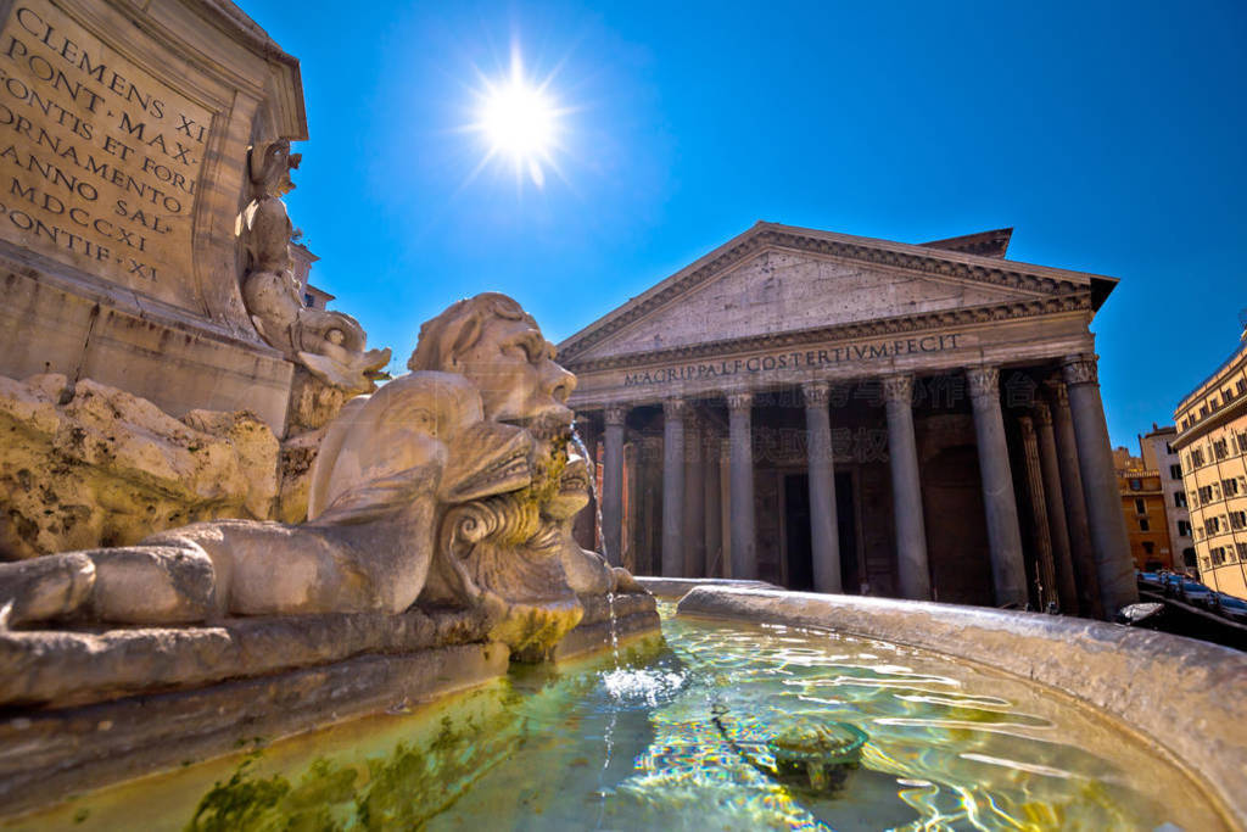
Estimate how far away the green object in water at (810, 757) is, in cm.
165.1
